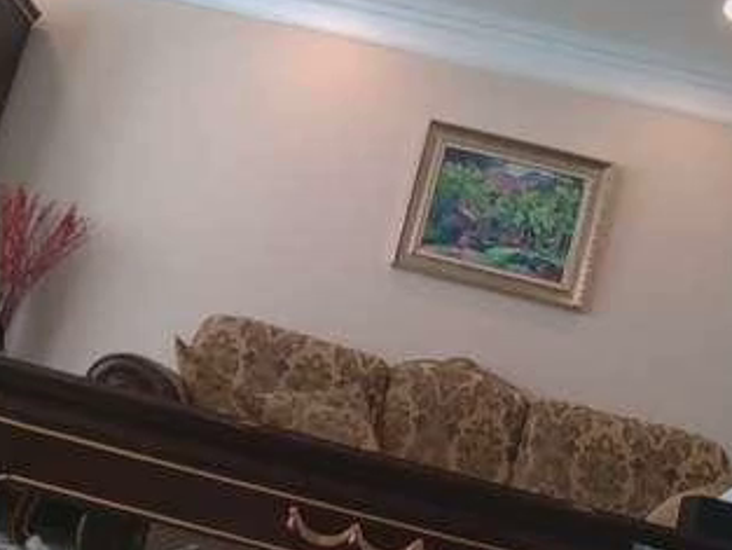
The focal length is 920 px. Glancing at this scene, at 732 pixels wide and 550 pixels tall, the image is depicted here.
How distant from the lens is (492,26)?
13.234ft

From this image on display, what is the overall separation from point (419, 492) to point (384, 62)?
9.223ft

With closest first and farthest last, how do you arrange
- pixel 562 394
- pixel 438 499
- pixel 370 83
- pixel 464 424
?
pixel 438 499 < pixel 464 424 < pixel 562 394 < pixel 370 83

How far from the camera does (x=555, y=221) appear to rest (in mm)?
3825

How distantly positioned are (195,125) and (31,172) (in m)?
0.727

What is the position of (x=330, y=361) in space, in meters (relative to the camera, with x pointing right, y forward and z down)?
(-0.132, 3.426, 0.327)

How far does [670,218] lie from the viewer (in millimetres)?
3818

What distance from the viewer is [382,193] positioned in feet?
12.775

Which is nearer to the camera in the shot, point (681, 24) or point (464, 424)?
point (464, 424)

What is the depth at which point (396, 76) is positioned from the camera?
13.188 feet

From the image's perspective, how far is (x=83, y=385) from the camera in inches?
61.43

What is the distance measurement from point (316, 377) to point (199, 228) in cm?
92.3

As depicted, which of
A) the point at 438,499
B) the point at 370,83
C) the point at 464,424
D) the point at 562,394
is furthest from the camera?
the point at 370,83

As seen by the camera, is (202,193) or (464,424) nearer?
(464,424)

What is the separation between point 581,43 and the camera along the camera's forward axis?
3.998 m

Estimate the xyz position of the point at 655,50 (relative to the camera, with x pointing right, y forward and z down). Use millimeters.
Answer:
(1229, 3952, -949)

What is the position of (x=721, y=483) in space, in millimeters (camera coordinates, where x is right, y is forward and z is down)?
(1216, 3063, 712)

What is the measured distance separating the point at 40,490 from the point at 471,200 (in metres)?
2.602

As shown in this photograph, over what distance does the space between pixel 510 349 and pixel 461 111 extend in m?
1.047

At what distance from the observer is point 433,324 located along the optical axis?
375.3cm

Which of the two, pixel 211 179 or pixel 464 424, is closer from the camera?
pixel 464 424

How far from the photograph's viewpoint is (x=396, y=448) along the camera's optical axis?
3.227 meters

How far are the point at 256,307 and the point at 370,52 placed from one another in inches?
48.01
